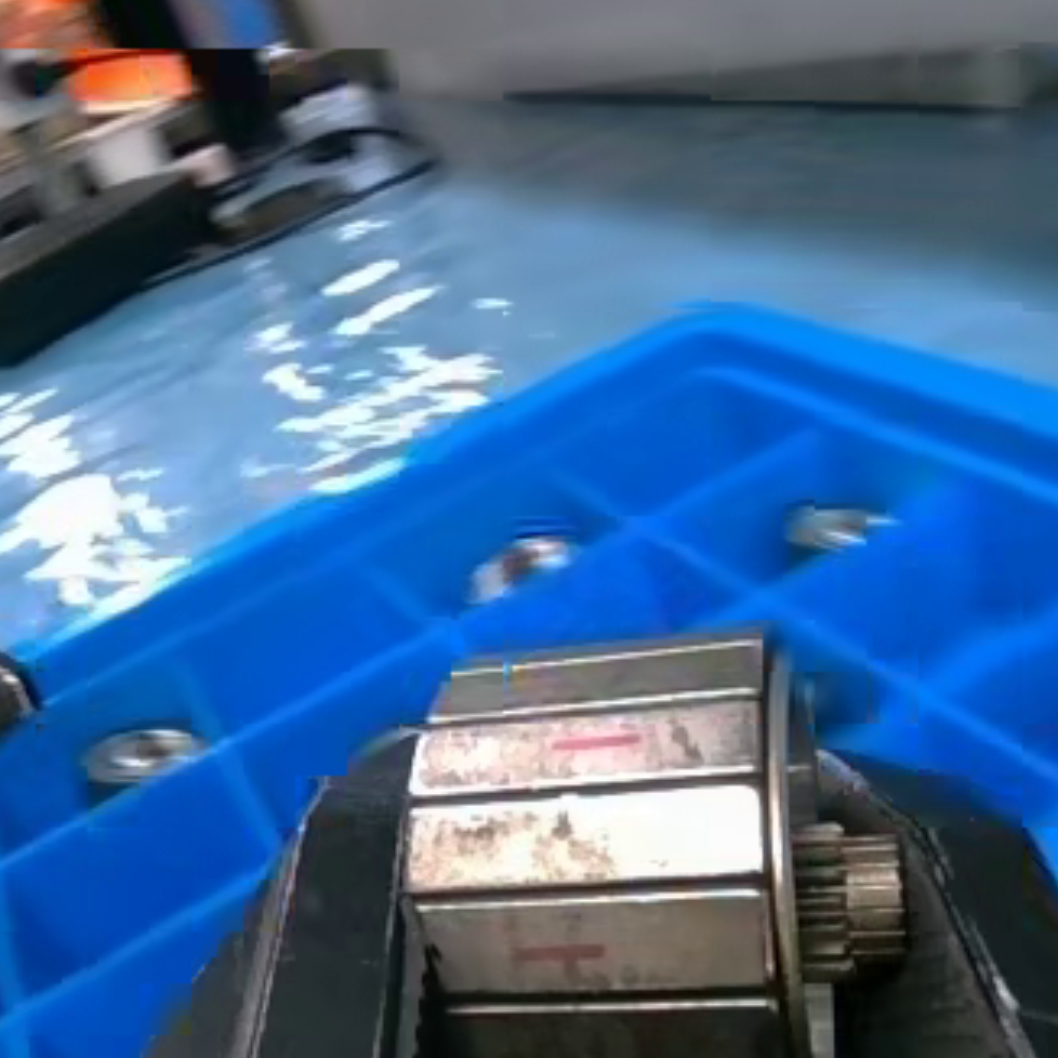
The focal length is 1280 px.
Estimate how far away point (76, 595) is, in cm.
47.6
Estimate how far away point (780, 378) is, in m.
0.317
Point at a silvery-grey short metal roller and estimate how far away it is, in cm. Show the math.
Location: (637, 900)
Edges: (410, 915), (900, 915)
Span in the image = 900 − 410 = 490 px
Real span ≈ 2.9 cm
Depth = focal length × real span / span in the image = 1280 × 2.9 / 490 = 7.6 cm
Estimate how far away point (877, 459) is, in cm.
28.4
